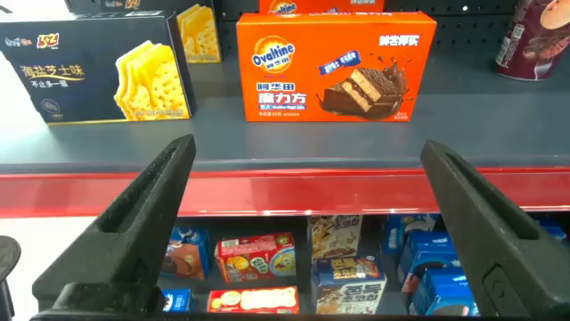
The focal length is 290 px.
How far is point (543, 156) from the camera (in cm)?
26.4
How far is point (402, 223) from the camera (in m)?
0.515
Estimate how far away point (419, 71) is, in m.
0.272
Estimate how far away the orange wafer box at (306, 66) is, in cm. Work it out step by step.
Real span: about 16.9 cm
Edges: (240, 66), (424, 66)
Apparent span = 424 - 240 = 184 px
Depth = focal length * real span / apparent span = 290 * 16.9 / 184 = 26.6 cm
